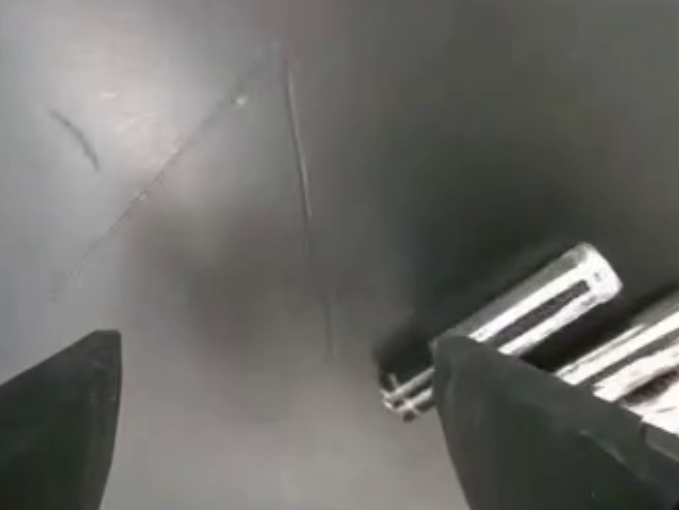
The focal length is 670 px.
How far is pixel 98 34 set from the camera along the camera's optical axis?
0.13 meters

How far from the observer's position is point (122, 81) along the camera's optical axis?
0.13m

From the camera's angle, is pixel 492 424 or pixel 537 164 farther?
pixel 537 164

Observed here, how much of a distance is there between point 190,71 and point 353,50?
0.03 meters

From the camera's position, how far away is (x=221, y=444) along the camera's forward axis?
13.9 centimetres

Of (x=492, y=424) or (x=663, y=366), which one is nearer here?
(x=492, y=424)

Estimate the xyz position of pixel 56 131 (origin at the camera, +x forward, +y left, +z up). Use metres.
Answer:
(0.129, 0.058, 0.025)

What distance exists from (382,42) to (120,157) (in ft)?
0.18

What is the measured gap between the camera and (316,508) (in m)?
0.14

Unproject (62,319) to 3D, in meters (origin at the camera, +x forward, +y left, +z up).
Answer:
(0.136, 0.059, -0.014)

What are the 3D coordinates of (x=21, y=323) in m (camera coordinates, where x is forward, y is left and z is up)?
(0.136, 0.069, -0.015)

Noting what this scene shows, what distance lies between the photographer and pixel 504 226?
0.430ft

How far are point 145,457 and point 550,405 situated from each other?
91 millimetres

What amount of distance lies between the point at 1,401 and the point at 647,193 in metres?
0.11

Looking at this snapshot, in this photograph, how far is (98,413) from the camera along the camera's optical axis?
0.282 ft

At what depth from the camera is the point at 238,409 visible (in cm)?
13.8

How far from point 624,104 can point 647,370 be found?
4.7cm

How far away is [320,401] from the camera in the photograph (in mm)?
138

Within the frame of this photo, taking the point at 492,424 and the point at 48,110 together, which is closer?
the point at 492,424

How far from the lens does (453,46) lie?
0.13 metres

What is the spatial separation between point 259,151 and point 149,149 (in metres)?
0.02
